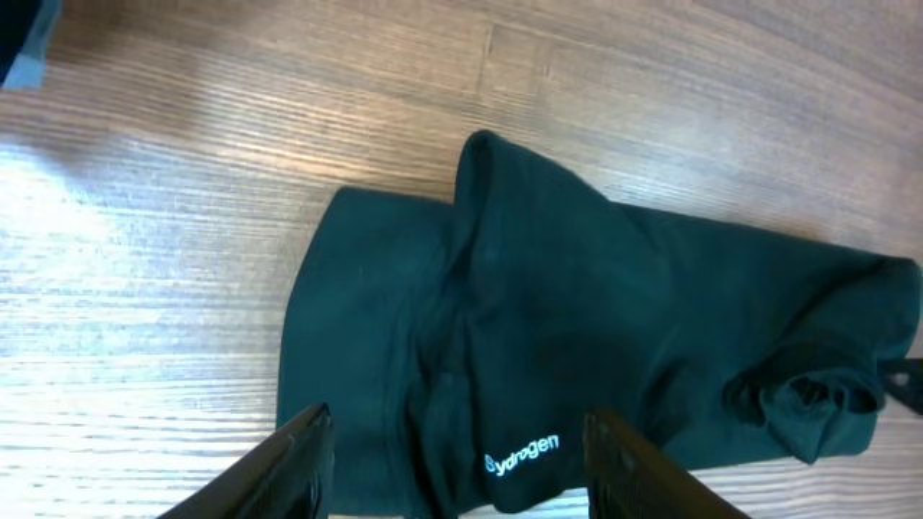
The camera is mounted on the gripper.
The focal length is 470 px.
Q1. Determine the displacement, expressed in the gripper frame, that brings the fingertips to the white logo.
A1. 45 millimetres right, 142 millimetres down and 124 millimetres forward

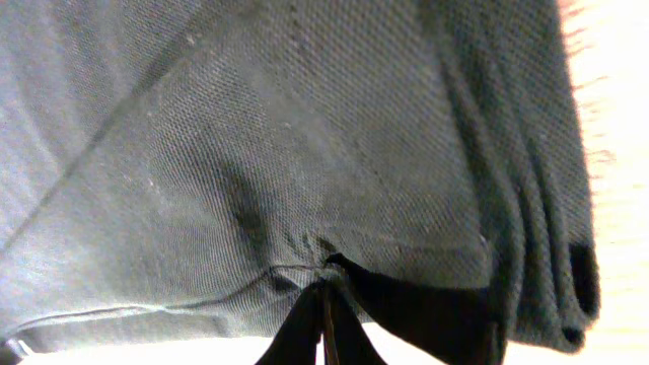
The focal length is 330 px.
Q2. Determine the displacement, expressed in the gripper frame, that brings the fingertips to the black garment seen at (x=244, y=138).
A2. 18 millimetres left, 48 millimetres up and 5 millimetres forward

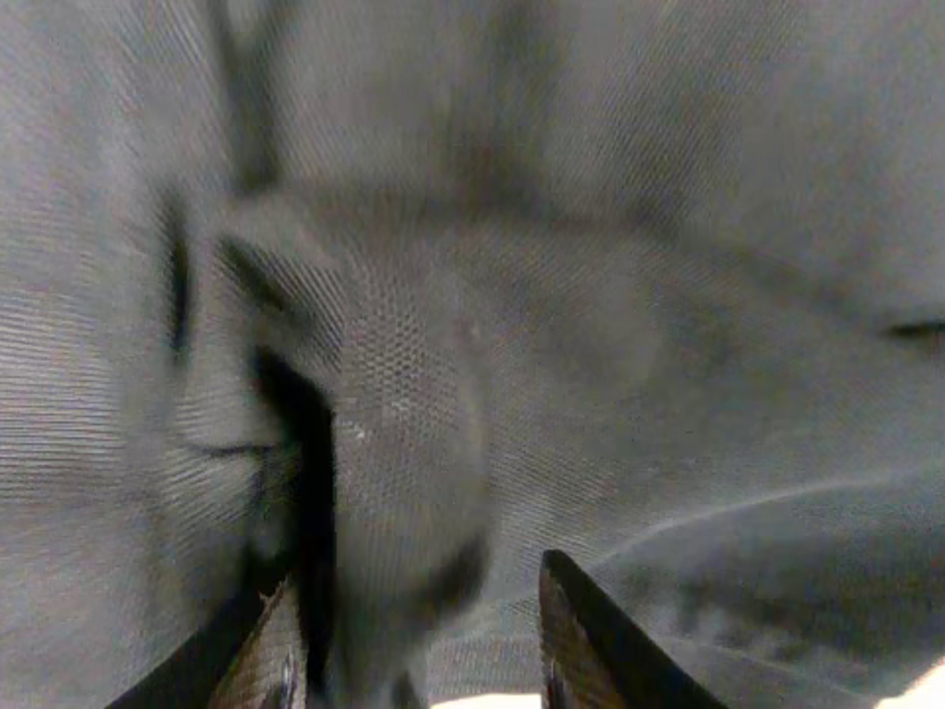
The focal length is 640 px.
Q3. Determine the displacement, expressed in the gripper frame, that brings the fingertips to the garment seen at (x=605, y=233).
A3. 32 millimetres right, 42 millimetres up and 39 millimetres forward

